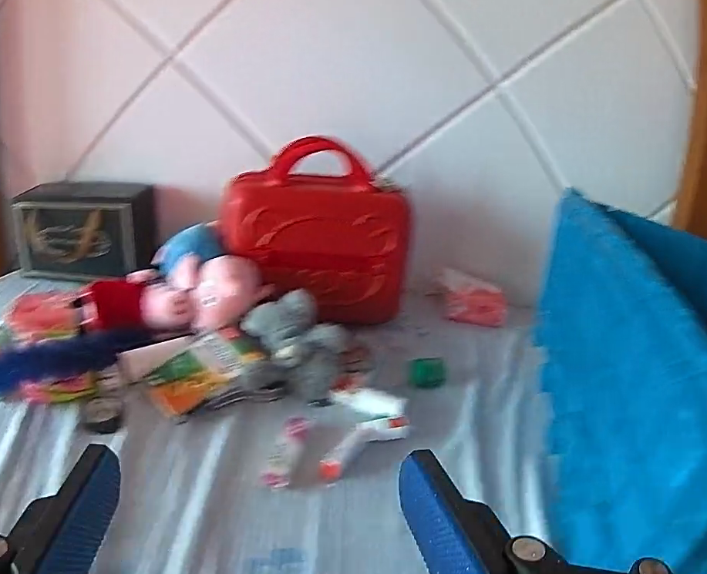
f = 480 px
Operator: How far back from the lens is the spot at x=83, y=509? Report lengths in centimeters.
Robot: roughly 7.9 centimeters
